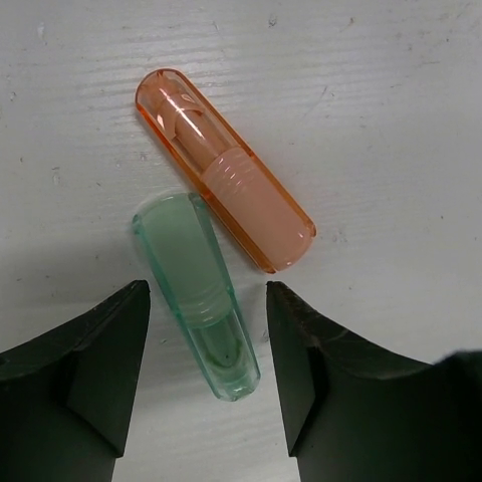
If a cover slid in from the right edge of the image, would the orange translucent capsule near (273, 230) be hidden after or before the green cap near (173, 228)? before
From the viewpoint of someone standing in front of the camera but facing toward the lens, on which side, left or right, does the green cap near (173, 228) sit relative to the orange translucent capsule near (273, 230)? right
